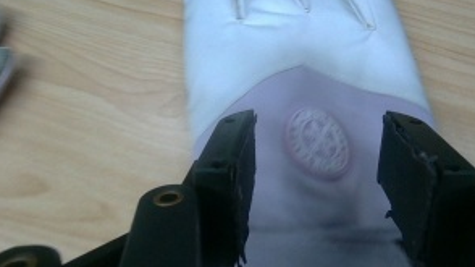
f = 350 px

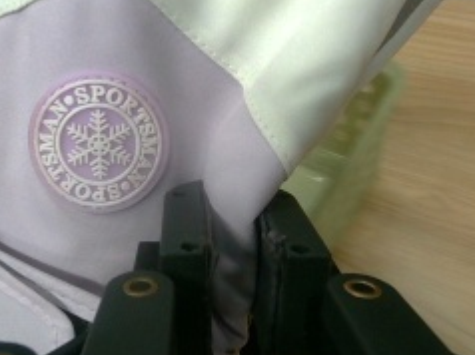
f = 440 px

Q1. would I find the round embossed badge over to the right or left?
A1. Left.

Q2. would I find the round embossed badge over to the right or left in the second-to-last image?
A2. Right.

